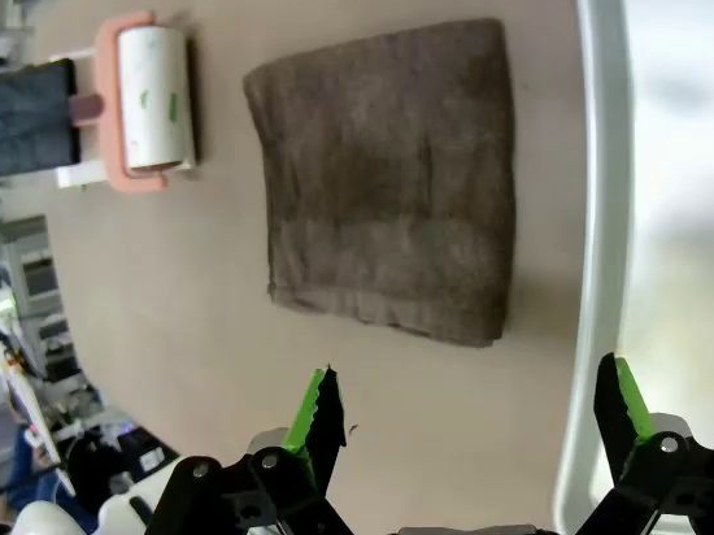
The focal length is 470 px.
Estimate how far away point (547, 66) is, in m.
0.19
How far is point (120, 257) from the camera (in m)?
0.47
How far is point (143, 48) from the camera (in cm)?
28.5
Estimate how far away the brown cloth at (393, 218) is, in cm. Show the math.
True span: about 15.6 cm
Edge pixels: (371, 38), (407, 328)
Apparent span = sqrt((407 - 371)^2 + (328 - 38)^2) = 292 px
Depth = focal length * true span / apparent span = 470 * 15.6 / 292 = 25.1 cm
